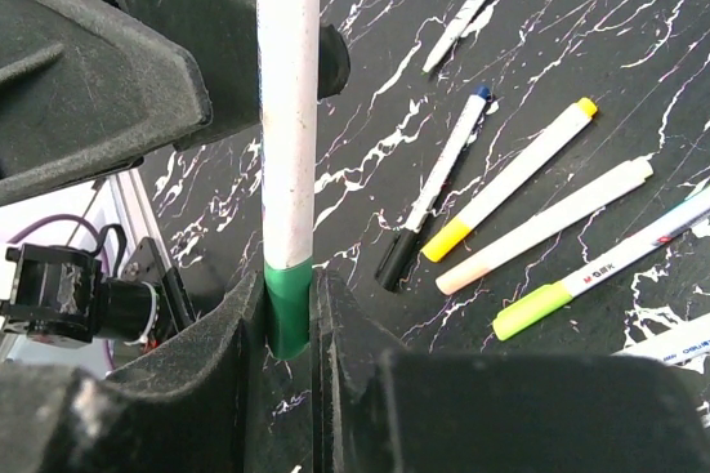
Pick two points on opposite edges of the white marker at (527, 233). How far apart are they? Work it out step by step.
Real span ≈ 12.2 cm
Edge pixels: (437, 285), (648, 164)
Apparent span = √((648 − 437)² + (285 − 164)²) = 243 px
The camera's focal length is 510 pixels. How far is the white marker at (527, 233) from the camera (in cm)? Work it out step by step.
Depth = focal length × real span ÷ apparent span = 510 × 12.2 ÷ 243 = 25.6 cm
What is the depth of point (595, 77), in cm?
27.1
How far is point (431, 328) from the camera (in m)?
0.302
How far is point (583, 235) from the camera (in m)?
0.255
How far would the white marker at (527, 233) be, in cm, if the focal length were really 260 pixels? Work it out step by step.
Depth = focal length × real span ÷ apparent span = 260 × 12.2 ÷ 243 = 13.1 cm
